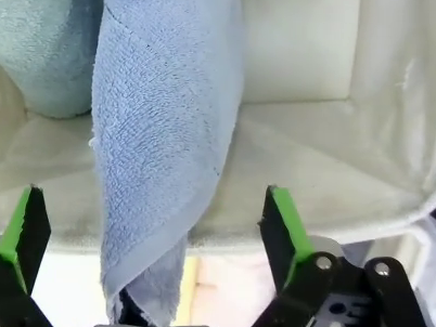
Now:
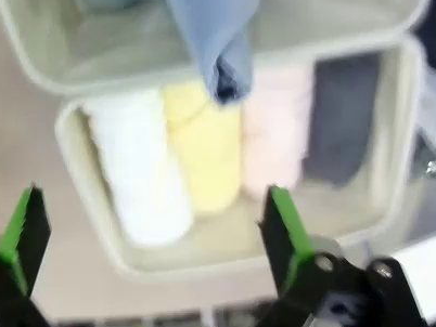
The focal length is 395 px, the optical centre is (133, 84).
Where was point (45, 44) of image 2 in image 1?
out of view
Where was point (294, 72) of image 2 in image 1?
hidden
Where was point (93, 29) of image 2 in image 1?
[30, 141]
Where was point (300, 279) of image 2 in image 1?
on the gripper
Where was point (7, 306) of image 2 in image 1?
on the gripper
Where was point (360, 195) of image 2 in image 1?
out of view
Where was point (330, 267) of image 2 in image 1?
on the gripper
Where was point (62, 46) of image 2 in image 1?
out of view
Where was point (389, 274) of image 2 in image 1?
on the gripper
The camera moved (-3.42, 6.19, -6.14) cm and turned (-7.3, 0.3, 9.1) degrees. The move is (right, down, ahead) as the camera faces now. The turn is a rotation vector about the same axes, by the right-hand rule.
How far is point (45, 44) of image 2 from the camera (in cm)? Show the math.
Same point in image 1: out of view, so can't triangulate
Estimated depth ≈ 27.6 cm
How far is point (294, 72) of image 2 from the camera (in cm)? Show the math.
Same point in image 1: hidden, so can't triangulate
Estimated depth ≈ 30.9 cm
